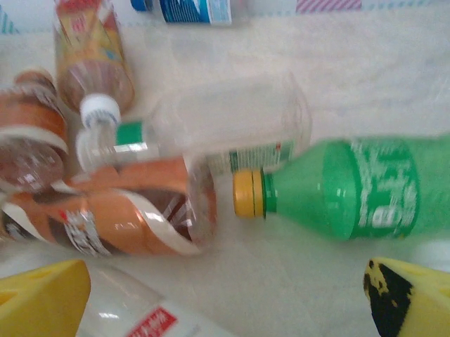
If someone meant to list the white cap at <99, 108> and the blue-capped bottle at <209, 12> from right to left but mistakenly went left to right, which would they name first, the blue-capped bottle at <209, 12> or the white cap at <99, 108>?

The white cap.

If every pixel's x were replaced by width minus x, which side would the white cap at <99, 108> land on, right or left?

Right.

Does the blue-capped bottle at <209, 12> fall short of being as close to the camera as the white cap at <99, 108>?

Yes.

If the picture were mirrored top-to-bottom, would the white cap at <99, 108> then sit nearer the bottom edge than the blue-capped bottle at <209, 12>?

No.

